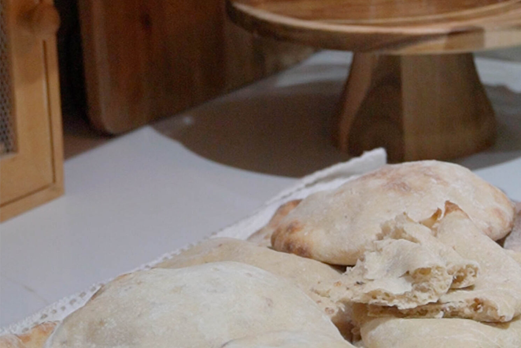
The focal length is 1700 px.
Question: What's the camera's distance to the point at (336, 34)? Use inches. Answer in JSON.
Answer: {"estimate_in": 50.6}

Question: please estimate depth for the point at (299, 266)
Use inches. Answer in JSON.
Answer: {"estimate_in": 34.8}

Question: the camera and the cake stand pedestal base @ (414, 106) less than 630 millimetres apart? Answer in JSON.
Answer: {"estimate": false}

